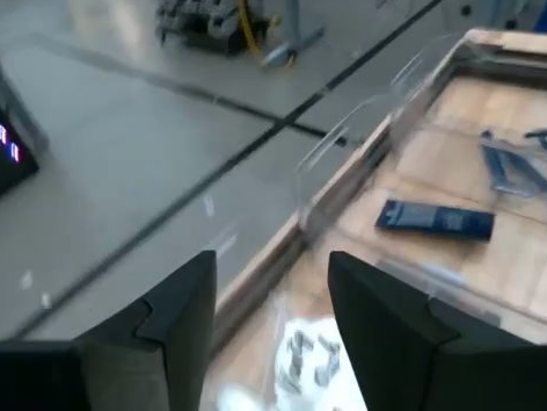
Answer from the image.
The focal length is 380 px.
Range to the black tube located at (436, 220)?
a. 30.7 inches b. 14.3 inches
b.
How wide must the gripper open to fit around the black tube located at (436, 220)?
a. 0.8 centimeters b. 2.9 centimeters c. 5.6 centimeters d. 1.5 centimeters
b.
